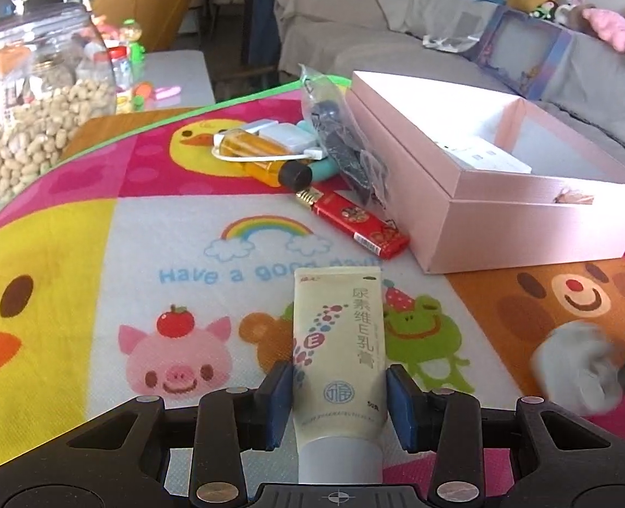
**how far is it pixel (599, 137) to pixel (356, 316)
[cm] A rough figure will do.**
That's roughly 103 centimetres.

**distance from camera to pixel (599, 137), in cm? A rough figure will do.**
82 centimetres.

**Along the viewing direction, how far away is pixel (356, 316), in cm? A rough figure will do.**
I'd estimate 14 centimetres.

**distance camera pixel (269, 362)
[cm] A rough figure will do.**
The depth is 18 centimetres.

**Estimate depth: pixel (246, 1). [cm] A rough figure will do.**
The camera is 201 centimetres from pixel (246, 1).

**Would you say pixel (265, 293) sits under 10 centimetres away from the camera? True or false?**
False.

